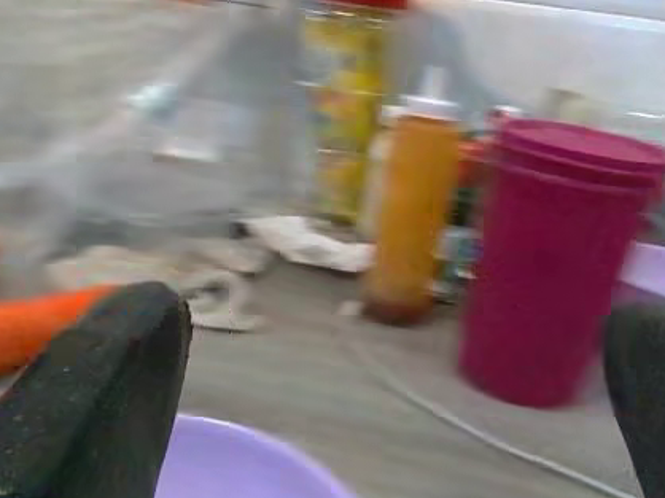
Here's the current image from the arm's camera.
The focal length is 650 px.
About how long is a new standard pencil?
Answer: About 19 centimeters
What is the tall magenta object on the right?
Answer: It looks like a plastic cup or tumbler.
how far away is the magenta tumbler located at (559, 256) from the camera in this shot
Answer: It's roughly 35.3 cm from the lens.
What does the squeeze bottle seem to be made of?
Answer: Plastic
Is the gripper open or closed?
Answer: Open
